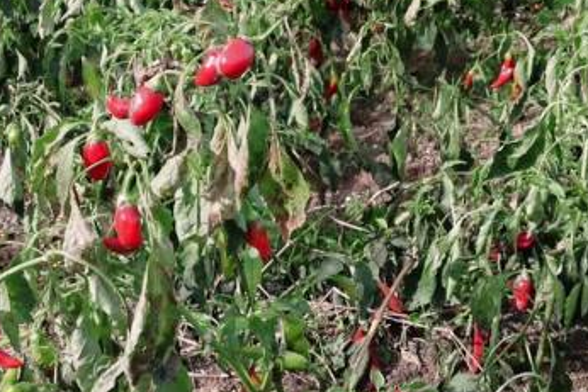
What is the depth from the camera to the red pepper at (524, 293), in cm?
247.9
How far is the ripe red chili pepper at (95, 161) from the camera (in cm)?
197.7
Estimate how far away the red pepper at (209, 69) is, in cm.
194.0
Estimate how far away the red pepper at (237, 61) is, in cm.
191.3
